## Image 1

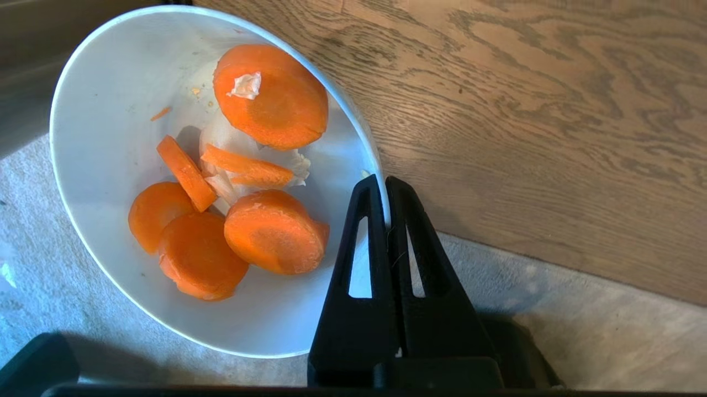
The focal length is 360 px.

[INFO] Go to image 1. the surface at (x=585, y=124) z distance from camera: 486 mm
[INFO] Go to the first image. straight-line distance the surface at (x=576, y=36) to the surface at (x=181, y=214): 477 mm
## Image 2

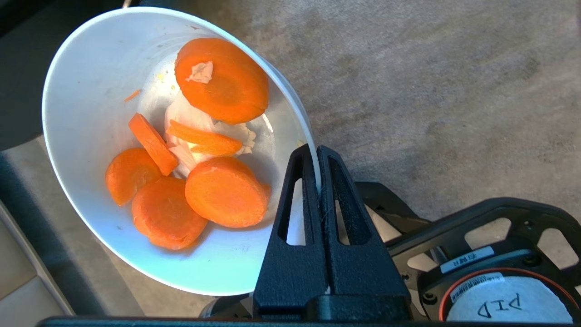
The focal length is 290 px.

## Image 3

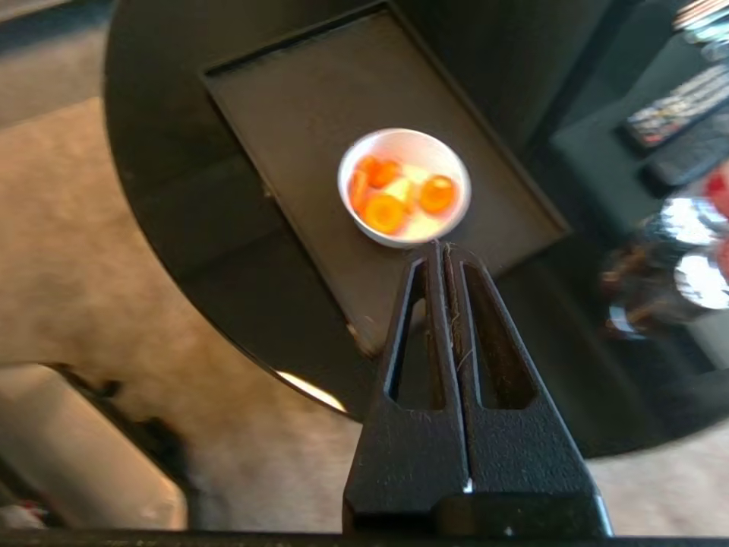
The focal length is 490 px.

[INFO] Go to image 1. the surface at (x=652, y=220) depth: 580 mm
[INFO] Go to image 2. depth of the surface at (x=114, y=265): 1105 mm
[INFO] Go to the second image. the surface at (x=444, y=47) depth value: 634 mm
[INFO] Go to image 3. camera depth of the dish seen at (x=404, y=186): 491 mm
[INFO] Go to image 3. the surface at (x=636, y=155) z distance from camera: 528 mm
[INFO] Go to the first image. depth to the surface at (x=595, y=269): 650 mm
